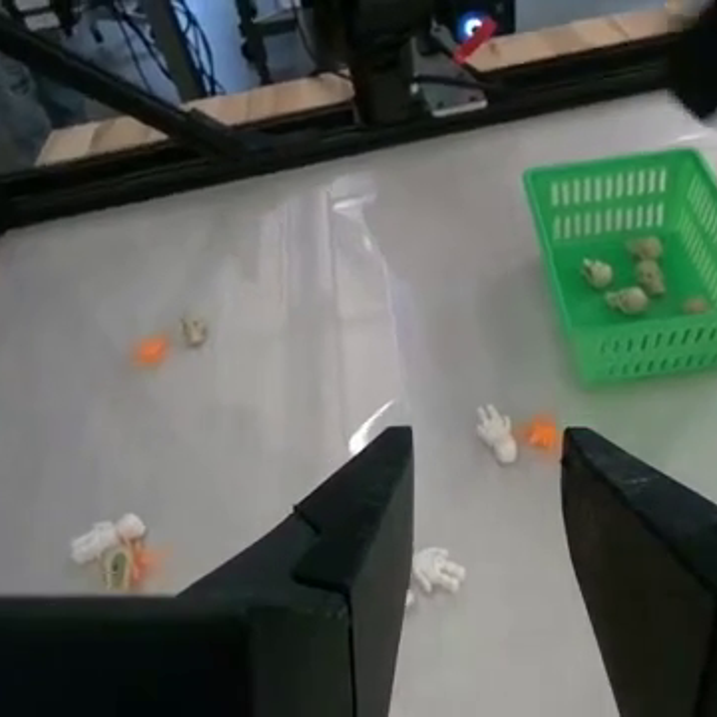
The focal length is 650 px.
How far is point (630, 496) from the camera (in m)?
0.080
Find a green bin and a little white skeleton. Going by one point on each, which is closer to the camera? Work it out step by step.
Green bin: pixel (606, 202), depth ≈ 42.7 cm
Little white skeleton: pixel (494, 425), depth ≈ 34.5 cm
Depths: 34.5 < 42.7
Answer: little white skeleton
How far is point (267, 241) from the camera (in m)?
0.498
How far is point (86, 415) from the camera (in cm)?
39.9
